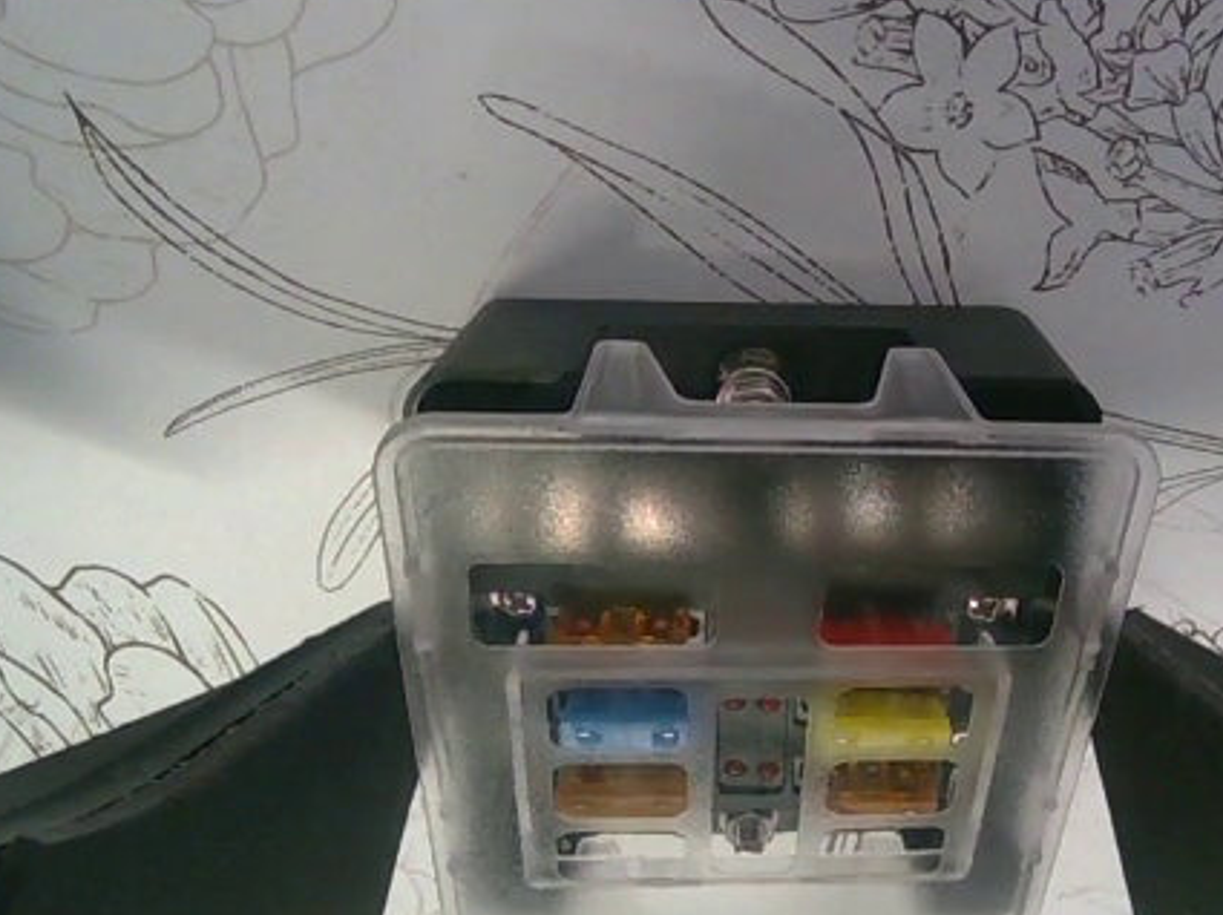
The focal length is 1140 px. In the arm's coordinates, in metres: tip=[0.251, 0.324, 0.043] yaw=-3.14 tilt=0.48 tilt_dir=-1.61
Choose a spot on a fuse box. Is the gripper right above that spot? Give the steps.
Fuse box: pixel (761, 660)
Spot straight below the gripper: (731, 629)
Error right in the image ≈ 0.004 m
Error up in the image ≈ 0.002 m
Image right, in the arm's axes = (cos(yaw), sin(yaw)) = (cos(-3.14), sin(-3.14)) = (-1.000, -0.002)
Image up, in the arm's axes = (-sin(yaw), cos(yaw)) = (0.002, -1.000)
Move = error right × image right + error up × image up = 0.004 × (-1.000, -0.002) + 0.002 × (0.002, -1.000) = (-0.004, -0.002) m
New position = tip + move = (0.251, 0.324) + (-0.004, -0.002) = (0.247, 0.322) m
Distance to move = √((-0.004)² + (-0.002)²) = 0.004 m
Lined up (within 0.02 m)? 0.004 < 0.02, so yes
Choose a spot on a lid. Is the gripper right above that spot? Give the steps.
Lid: pixel (761, 861)
Spot straight below the gripper: (731, 629)
Error right in the image ≈ 0.004 m
Error up in the image ≈ -0.031 m
Image right, in the arm's axes = (cos(yaw), sin(yaw)) = (cos(-3.14), sin(-3.14)) = (-1.000, -0.002)
Image up, in the arm's axes = (-sin(yaw), cos(yaw)) = (0.002, -1.000)
Move = error right × image right + error up × image up = 0.004 × (-1.000, -0.002) + (-0.031) × (0.002, -1.000) = (-0.004, 0.031) m
New position = tip + move = (0.251, 0.324) + (-0.004, 0.031) = (0.247, 0.355) m
Distance to move = √((-0.004)² + 0.031²) = 0.031 m
Lined up (within 0.02 m)? 0.031 ≥ 0.02, so no
